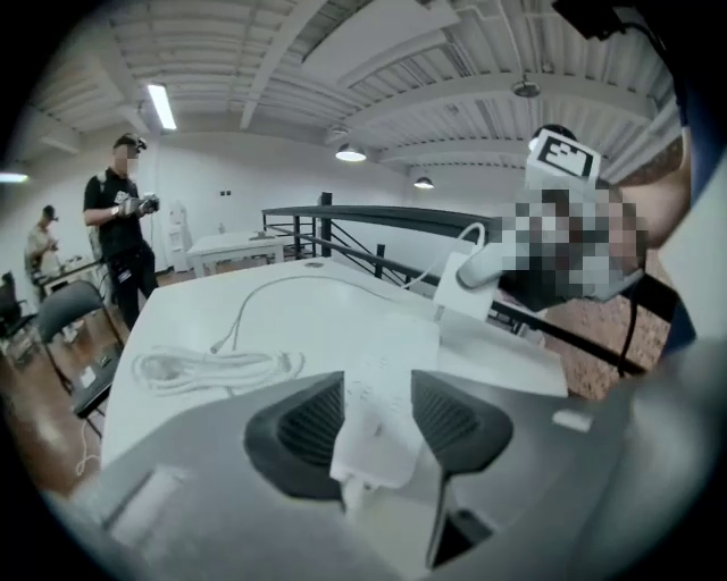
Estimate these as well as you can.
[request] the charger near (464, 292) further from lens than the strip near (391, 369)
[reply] no
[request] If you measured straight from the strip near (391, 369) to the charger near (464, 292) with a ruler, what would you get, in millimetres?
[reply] 111mm
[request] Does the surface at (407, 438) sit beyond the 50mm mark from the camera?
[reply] yes
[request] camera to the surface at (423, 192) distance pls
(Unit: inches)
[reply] 190.0in
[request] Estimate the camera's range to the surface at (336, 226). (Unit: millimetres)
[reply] 3088mm
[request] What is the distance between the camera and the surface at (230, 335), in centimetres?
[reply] 22.0cm
